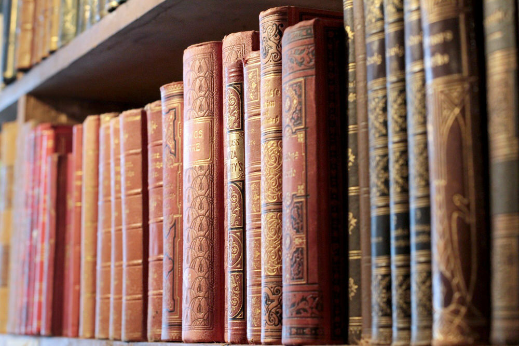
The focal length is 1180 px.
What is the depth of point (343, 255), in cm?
67.0
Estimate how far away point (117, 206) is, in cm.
89.7
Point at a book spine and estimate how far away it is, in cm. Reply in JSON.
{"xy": [203, 191], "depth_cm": 76.8}
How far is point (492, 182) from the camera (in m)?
0.586
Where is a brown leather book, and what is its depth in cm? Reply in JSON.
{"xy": [275, 162], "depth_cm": 70.2}
